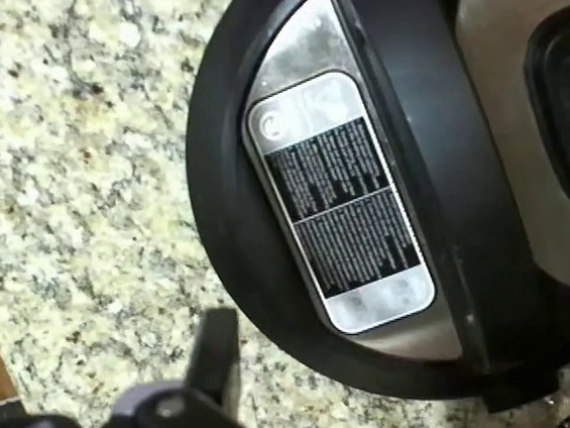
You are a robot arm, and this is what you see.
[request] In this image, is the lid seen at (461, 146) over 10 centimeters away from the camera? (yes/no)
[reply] yes
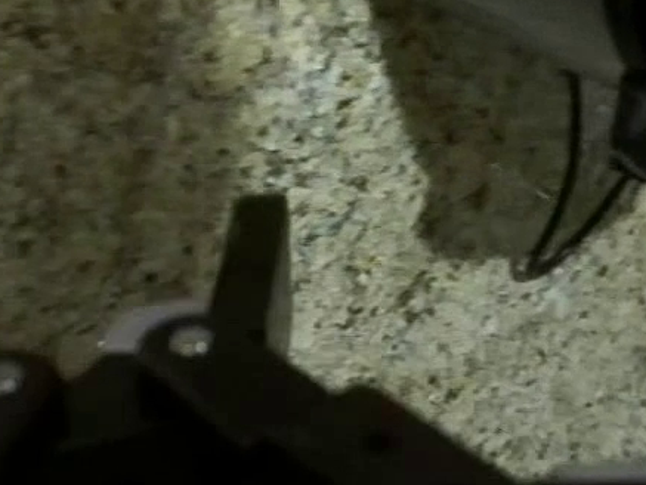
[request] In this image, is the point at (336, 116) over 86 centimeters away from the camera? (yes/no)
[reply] no
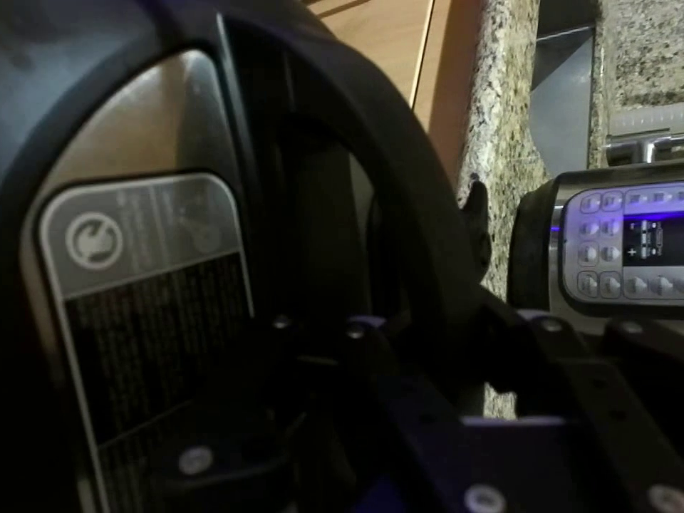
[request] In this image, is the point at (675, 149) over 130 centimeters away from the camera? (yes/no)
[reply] no
